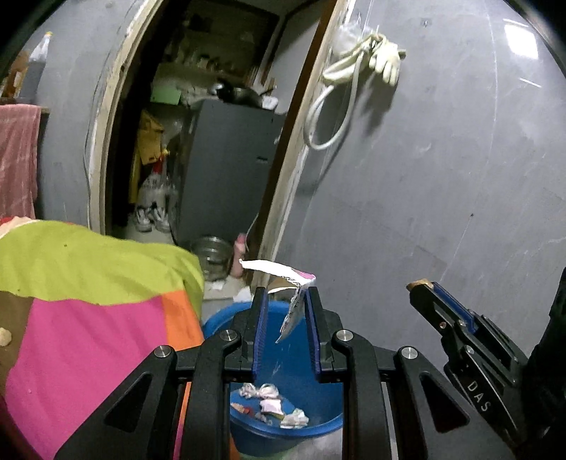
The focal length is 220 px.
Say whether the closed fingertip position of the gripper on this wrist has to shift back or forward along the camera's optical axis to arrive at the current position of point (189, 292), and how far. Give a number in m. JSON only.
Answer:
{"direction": "forward", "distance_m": 0.072}

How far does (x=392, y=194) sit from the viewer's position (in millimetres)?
575

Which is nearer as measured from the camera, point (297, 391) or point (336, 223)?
point (297, 391)

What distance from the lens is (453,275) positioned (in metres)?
0.408

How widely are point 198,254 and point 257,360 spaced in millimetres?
1018

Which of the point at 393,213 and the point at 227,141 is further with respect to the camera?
the point at 227,141

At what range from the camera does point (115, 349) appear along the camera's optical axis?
0.117 meters

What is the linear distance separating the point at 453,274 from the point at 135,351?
1.985 feet

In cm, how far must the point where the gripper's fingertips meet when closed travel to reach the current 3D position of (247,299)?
89.1

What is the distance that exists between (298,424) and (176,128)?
1848 mm

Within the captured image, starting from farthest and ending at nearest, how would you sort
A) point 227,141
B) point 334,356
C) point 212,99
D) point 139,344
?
point 227,141 → point 212,99 → point 139,344 → point 334,356

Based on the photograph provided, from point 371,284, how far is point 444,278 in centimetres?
23.9

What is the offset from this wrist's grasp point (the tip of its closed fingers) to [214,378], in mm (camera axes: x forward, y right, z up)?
(-77, -21, -8)

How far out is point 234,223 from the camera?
1.190 meters

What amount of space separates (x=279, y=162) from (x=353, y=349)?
85.4 cm

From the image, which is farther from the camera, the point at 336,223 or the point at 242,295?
the point at 242,295

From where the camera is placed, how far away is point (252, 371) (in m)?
0.064

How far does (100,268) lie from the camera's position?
181 mm

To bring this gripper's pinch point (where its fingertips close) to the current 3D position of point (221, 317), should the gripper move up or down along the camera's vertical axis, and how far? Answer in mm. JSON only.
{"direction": "down", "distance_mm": 94}

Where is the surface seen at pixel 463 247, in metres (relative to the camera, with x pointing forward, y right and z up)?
(0.389, 0.431, -0.022)

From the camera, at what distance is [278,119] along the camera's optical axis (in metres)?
1.047

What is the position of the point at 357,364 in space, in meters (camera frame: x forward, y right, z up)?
(0.061, 0.025, -0.042)

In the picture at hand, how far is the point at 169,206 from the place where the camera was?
4.326 ft

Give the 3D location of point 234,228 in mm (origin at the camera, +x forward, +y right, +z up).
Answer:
(1207, -284, 56)

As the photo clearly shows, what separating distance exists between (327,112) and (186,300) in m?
0.810

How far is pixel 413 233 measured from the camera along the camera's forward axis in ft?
1.697

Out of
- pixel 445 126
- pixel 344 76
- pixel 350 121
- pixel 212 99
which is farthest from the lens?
pixel 212 99
